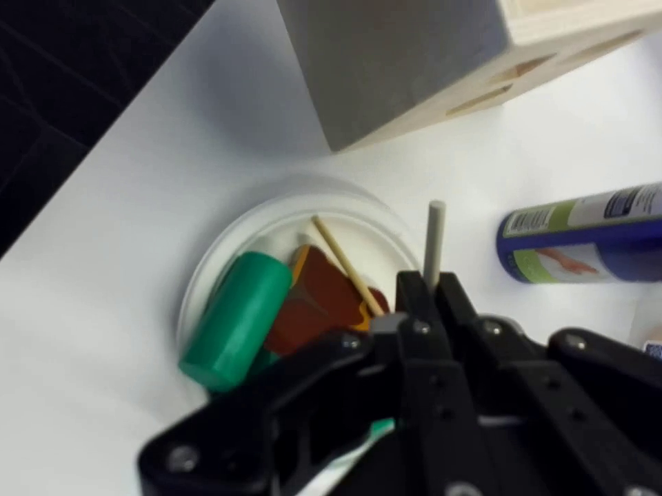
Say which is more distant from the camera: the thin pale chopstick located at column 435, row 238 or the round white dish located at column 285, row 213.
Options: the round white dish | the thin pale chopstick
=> the round white dish
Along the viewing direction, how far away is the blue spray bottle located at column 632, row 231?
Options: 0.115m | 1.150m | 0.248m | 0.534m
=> 0.248m
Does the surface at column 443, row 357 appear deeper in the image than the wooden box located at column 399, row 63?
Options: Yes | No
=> No
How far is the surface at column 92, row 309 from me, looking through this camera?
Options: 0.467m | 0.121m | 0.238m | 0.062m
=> 0.238m
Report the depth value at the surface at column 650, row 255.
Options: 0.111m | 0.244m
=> 0.244m
